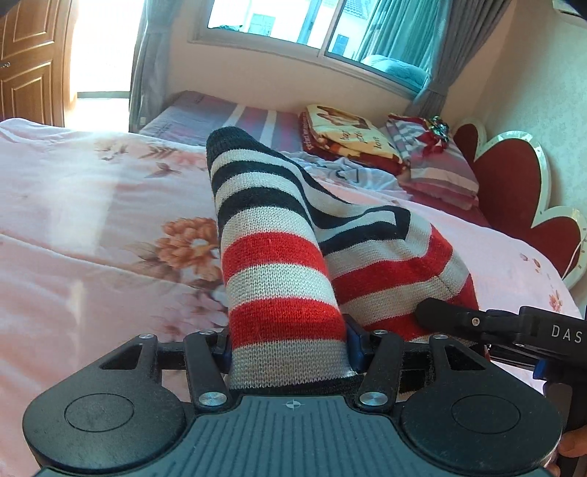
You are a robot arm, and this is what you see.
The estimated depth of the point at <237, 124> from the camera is 130.0 cm.
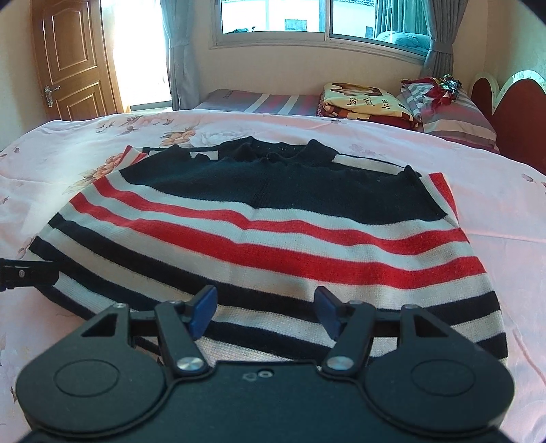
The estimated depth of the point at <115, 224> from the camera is 20.6 cm.
